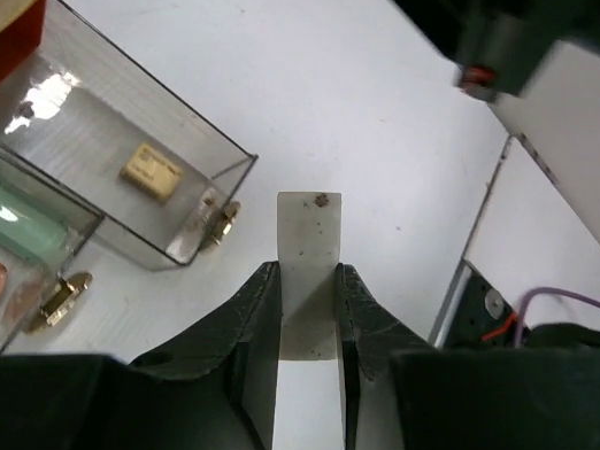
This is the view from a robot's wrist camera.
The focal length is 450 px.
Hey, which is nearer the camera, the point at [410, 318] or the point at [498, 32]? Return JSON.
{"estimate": "point at [498, 32]"}

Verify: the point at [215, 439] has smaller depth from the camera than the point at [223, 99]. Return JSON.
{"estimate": true}

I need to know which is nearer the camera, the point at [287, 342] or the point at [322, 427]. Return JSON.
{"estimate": "point at [287, 342]"}

